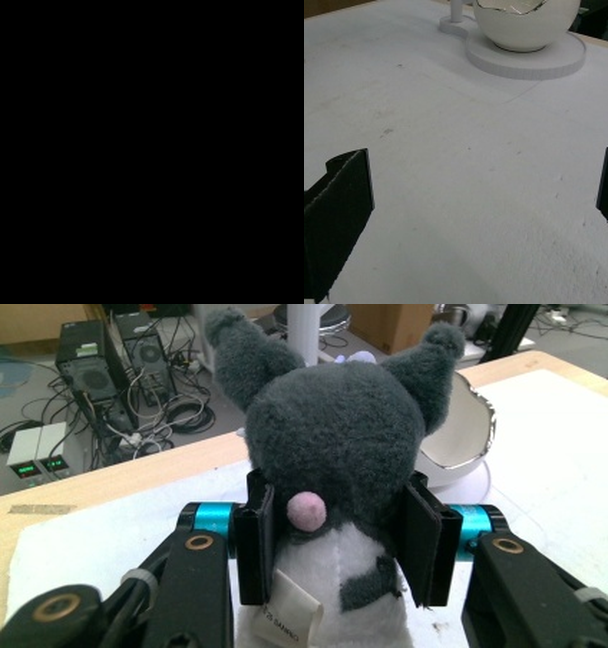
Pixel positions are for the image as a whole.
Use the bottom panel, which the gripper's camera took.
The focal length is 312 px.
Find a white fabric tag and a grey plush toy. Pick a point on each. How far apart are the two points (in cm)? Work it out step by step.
White fabric tag: pixel (291, 611), depth ~ 7.7 cm
Grey plush toy: pixel (345, 448), depth ~ 8.1 cm
Difference across the image ~ 4.3 cm
Depth difference = 8.1 - 7.7 = 0.4 cm
Total distance = sqrt(difference across the image**2 + depth difference**2) = sqrt(4.3**2 + 0.4**2) = 4.3 cm
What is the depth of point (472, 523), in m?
0.08
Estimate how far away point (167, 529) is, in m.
0.30
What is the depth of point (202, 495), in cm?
33.0
